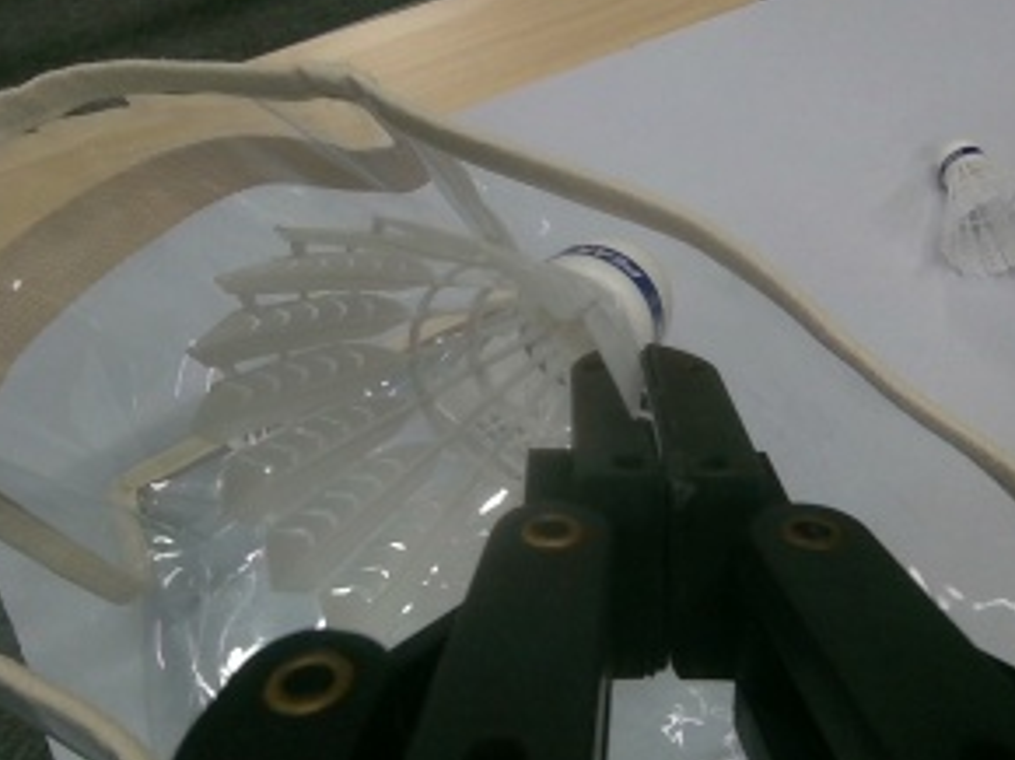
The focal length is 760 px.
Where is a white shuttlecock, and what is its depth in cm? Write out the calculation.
Position in the image: (1002, 215)
Edge pixels: (956, 269), (1013, 172)
Size in the image = sqrt((1013 - 956)^2 + (269 - 172)^2) = 113 px
Physical size ≈ 5.9 cm
Distance = focal length * physical size / size in the image = 760 * 5.9 / 113 = 39.7 cm
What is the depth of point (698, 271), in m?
0.41
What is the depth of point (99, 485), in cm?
30.2
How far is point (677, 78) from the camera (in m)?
0.46
